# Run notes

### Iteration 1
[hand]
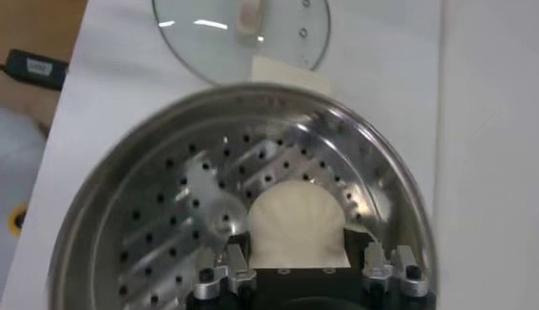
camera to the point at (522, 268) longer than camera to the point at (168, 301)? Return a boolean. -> True
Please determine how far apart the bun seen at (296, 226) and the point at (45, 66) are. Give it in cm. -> 119.0
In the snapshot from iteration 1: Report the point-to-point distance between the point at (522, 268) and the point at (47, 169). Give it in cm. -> 73.8
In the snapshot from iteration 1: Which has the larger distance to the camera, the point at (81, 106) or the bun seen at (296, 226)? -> point at (81, 106)

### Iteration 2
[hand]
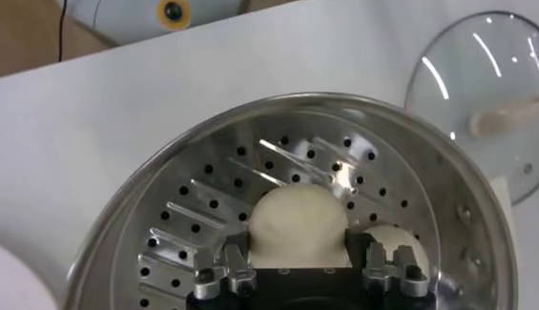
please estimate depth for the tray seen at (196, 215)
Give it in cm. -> 24.1
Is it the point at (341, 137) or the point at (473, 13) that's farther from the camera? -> point at (473, 13)
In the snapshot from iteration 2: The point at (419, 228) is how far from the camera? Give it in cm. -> 27.5
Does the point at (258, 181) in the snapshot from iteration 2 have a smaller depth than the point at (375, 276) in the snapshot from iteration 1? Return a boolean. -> False
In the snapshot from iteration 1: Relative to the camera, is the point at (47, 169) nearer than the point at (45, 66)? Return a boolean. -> True
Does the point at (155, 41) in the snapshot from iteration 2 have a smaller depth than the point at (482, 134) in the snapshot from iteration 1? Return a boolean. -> True
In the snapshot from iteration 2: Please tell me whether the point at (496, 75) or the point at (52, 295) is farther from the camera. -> point at (496, 75)
